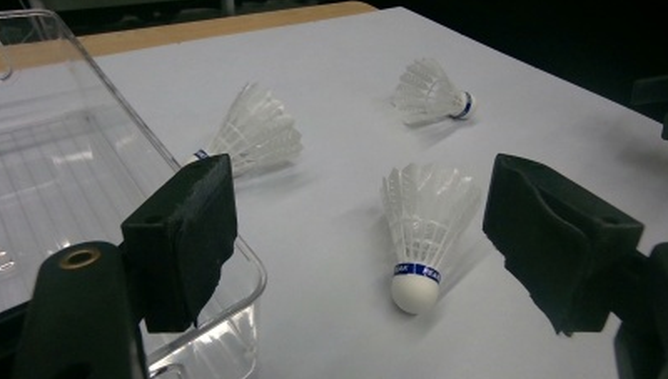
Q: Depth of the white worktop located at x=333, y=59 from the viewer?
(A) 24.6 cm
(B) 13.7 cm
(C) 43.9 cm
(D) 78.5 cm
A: C
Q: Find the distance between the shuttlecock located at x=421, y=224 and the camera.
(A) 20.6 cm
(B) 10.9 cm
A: A
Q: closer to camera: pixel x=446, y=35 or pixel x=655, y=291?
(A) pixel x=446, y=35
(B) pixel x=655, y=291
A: B
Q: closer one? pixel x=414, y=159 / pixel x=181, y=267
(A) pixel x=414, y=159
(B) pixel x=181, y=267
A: B
